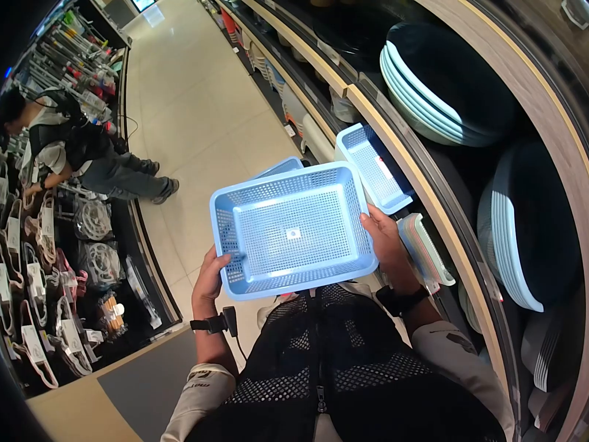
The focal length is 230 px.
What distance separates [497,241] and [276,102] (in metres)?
1.66

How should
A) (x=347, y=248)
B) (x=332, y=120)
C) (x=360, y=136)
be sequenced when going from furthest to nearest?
(x=332, y=120), (x=360, y=136), (x=347, y=248)

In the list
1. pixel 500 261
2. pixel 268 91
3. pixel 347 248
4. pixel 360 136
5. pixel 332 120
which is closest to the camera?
pixel 500 261

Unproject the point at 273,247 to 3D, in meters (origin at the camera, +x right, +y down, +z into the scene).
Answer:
(-0.048, 0.060, 0.518)

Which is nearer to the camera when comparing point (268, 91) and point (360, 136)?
point (360, 136)

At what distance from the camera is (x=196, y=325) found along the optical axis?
41.8cm

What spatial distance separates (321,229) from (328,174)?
12.5cm

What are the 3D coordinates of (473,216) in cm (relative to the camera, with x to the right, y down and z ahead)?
(33.2, -0.9, 32.7)

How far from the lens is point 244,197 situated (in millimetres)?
510

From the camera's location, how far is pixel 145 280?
4.733 feet

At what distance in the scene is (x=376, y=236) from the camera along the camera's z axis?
0.39 m

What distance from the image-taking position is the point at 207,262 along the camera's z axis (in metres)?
0.46

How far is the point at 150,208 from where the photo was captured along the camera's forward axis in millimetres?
1680

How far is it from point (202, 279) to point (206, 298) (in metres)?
0.05

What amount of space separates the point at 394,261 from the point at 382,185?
10.03 inches

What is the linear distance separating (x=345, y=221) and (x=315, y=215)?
0.234 ft

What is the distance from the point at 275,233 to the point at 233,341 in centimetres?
28.1

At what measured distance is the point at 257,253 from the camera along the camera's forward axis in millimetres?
521

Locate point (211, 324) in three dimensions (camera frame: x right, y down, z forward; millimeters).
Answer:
(-185, 220, 432)

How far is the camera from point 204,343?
0.41 m

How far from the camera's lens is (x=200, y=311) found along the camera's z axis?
0.43 meters

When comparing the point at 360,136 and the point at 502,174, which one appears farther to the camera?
the point at 360,136
